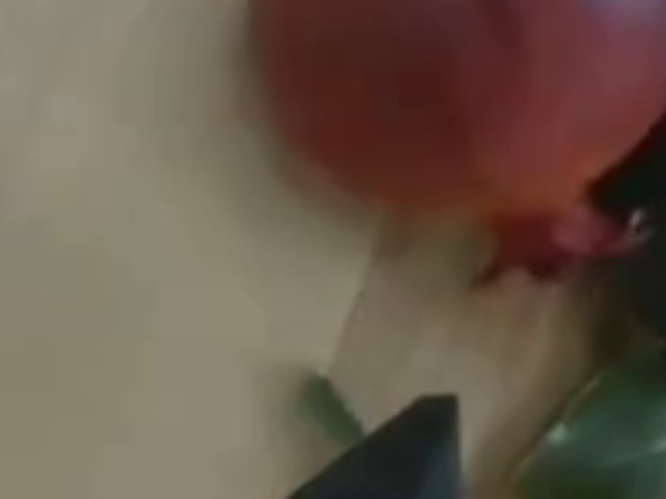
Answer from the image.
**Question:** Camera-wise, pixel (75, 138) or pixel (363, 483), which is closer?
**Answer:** The nearer to the camera, of pixel (75, 138) and pixel (363, 483), is pixel (363, 483).

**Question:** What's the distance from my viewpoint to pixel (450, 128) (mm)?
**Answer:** Pixel (450, 128) appears at a camera distance of 113 mm.

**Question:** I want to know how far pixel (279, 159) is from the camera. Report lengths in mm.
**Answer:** Seen from the camera, pixel (279, 159) lies at a depth of 141 mm.

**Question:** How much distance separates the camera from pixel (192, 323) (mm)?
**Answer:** The scene depth at pixel (192, 323) is 136 mm.

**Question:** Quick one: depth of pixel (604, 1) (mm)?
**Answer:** From where the picture was taken, pixel (604, 1) is about 110 mm away.

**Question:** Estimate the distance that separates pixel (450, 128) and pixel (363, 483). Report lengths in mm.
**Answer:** The distance from pixel (450, 128) to pixel (363, 483) is 44 mm.

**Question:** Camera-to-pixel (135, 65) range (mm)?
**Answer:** Pixel (135, 65) appears at a camera distance of 132 mm.

